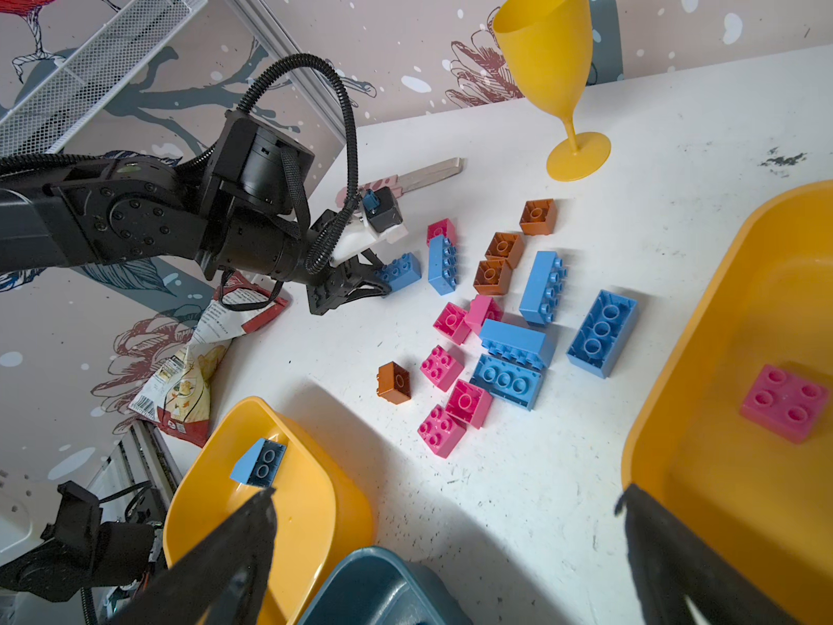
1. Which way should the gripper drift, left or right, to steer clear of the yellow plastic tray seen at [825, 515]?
Left
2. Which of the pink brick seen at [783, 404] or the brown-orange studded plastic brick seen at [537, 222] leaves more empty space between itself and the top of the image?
The pink brick
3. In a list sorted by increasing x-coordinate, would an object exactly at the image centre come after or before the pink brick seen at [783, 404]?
Before
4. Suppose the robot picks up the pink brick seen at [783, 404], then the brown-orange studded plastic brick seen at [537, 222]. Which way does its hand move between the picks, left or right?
Left
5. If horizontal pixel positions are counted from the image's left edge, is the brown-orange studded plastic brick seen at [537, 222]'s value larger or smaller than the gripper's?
Larger
